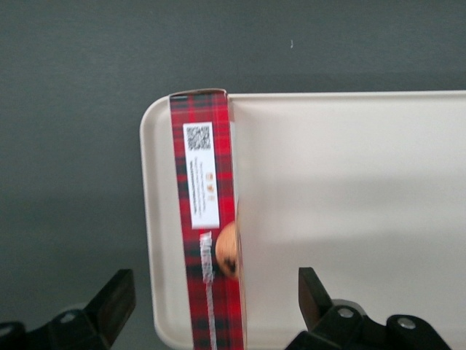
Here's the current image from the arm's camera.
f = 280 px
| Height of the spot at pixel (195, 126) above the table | 0.085 meters. |
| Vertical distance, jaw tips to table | 0.102 meters. |
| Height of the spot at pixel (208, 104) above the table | 0.085 meters. |
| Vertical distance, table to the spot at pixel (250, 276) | 0.000 meters. |
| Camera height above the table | 0.254 meters. |
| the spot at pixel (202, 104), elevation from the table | 0.085 meters. |
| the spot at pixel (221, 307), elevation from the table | 0.089 meters. |
